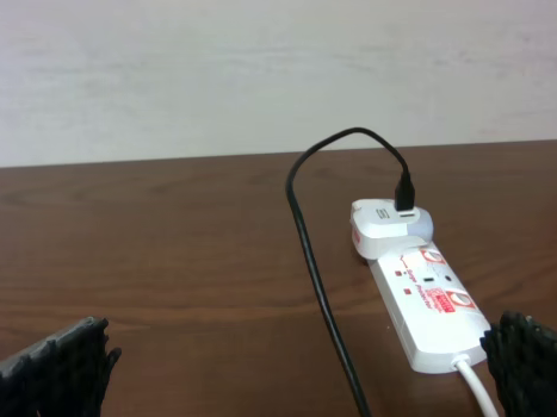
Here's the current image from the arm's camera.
### What's the approach distance from the fingertips to the black plug? A rough figure will do.
Only counting the approach direction, the black plug is forward of the fingertip plane by 25 cm.

### How far left or right should I steer the arm to line up with the white adapter at (440, 322)? A rough figure will do.
In the left-right direction, the white adapter at (440, 322) is displaced from the claw by 11 cm right.

### From the tips of the fingers, how far forward along the approach axis is the white adapter at (440, 322)? A rough figure will do.
The axial distance from the jaws to the white adapter at (440, 322) is 15 cm.

### side-to-side offset of the black plug from fingertips
A rough figure will do.
The lateral shift required before the jaws line up with the black plug is 10 cm right.

